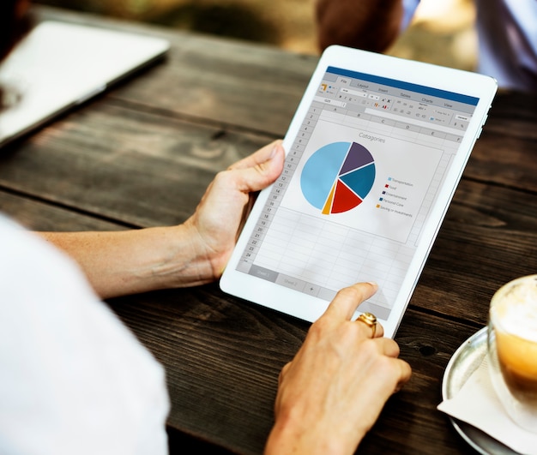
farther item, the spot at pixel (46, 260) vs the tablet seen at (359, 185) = The tablet seen at (359, 185)
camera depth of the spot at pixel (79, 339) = 43.5 centimetres
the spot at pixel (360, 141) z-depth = 62.7 centimetres
